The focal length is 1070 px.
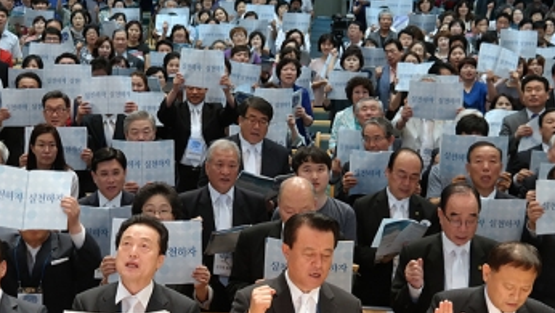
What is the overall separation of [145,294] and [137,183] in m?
2.46

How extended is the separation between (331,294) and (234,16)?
11299 millimetres

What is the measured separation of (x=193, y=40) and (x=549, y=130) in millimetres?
6303

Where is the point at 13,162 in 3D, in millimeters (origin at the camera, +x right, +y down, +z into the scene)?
(-1957, 47, 7832)

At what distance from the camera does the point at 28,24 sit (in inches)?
530

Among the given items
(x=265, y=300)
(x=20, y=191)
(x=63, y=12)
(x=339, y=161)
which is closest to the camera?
(x=265, y=300)

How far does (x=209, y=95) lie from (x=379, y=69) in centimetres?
305

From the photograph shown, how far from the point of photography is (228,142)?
5.89 metres

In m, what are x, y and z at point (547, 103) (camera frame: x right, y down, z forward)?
(2.20, -0.43, 8.92)

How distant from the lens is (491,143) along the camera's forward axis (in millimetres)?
6403

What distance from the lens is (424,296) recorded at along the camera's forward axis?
4826 millimetres

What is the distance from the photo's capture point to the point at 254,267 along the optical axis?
202 inches

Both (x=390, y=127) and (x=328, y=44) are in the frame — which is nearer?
(x=390, y=127)

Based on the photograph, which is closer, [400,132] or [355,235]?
[355,235]

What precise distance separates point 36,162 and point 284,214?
2.13 m

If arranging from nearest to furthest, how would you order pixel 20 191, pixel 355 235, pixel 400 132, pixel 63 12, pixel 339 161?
1. pixel 20 191
2. pixel 355 235
3. pixel 339 161
4. pixel 400 132
5. pixel 63 12

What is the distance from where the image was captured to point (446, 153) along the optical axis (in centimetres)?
683

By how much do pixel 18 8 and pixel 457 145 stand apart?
8957 millimetres

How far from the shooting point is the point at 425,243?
4941mm

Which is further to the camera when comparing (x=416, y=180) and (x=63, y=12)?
(x=63, y=12)

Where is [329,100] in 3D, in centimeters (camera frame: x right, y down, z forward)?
(50, -54, 1041)

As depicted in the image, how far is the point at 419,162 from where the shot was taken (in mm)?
5886

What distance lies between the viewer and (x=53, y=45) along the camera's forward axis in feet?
33.0
